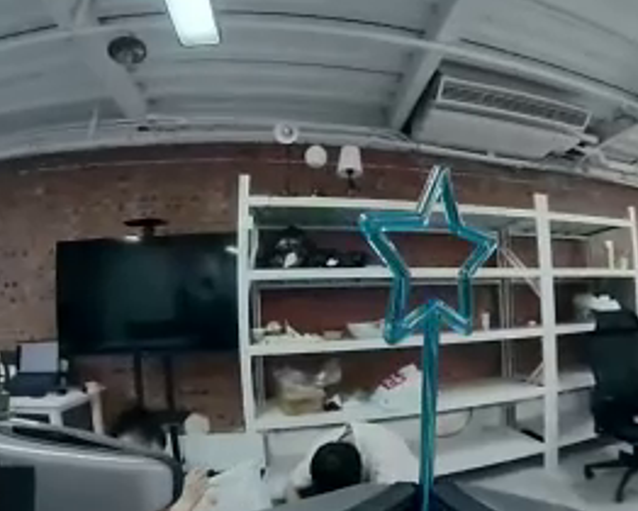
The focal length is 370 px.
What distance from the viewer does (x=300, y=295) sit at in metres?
2.680

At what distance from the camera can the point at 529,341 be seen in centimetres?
261.1

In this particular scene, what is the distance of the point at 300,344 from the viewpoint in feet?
6.766

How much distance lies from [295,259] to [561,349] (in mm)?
2316

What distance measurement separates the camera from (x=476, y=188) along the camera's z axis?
2906 mm

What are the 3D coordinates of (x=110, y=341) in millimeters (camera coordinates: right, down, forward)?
(-1299, 488, 2221)

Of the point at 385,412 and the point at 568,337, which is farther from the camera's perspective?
the point at 568,337

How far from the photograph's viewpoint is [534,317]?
267.0 centimetres

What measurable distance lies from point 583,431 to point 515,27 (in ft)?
9.370

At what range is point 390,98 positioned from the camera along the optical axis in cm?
281.0

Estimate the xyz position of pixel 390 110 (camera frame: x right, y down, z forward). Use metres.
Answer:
(0.522, -1.154, 2.832)

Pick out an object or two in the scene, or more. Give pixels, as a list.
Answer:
- stick (424, 500)

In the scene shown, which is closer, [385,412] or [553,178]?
[385,412]

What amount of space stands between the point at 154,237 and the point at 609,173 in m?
3.799

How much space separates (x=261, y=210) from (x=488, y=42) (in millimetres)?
1739

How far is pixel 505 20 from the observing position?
1814 millimetres

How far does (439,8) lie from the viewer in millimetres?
1785

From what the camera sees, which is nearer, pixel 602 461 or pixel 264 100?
pixel 602 461
